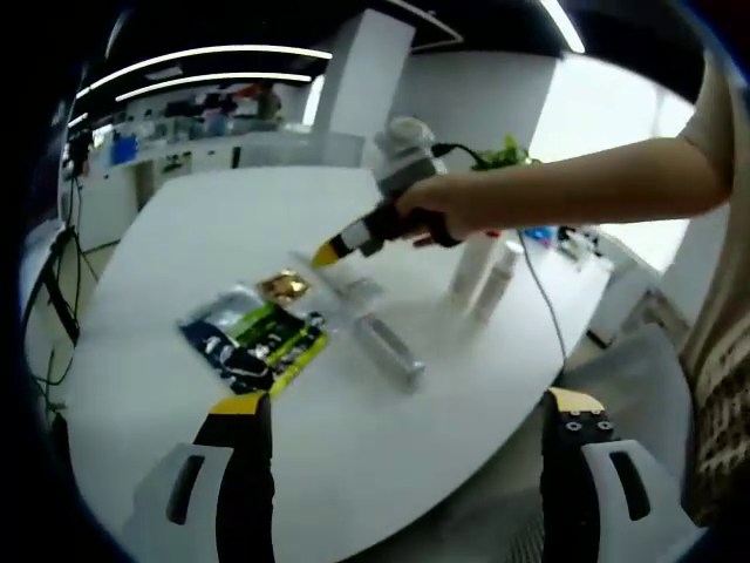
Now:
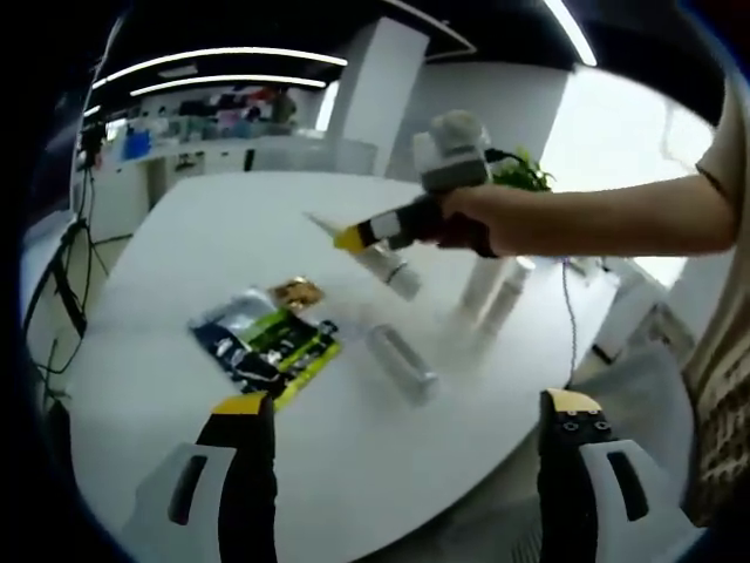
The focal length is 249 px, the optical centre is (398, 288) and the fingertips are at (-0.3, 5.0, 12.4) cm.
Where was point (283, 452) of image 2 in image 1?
[277, 450]
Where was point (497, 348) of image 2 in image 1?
[488, 334]
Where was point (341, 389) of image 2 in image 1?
[331, 381]
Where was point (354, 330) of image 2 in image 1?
[341, 320]
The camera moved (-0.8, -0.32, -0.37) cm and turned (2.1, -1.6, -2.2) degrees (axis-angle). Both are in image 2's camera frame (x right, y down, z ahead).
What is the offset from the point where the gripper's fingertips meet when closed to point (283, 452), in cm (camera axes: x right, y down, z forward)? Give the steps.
Match in image 1: (277, 450)
Lens distortion: too large to triangulate
Depth by eye ≈ 15.4 cm
Right of the camera ≈ -9.4 cm
Down from the camera ≈ 13.2 cm
Offset = (right, down, depth) − fingertips = (-9.4, 13.2, 15.4) − (-0.3, 5.0, 12.4) = (-9.1, 8.2, 3.0) cm
Between the fingers? no
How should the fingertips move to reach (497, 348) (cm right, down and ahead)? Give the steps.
Match in image 1: (488, 334)
Lens distortion: small
Corrected for the turn = (488, 334) rotated by (-2.1, 1.6, 2.2) degrees = (495, 348)
Disparity in x = 495 − 497 = -2 px, too small to triangulate
Depth by eye ≈ 33.5 cm
Right of the camera ≈ 14.4 cm
Down from the camera ≈ 8.7 cm
Offset = (right, down, depth) − fingertips = (14.4, 8.7, 33.5) − (-0.3, 5.0, 12.4) = (14.7, 3.7, 21.1) cm
Between the fingers? no
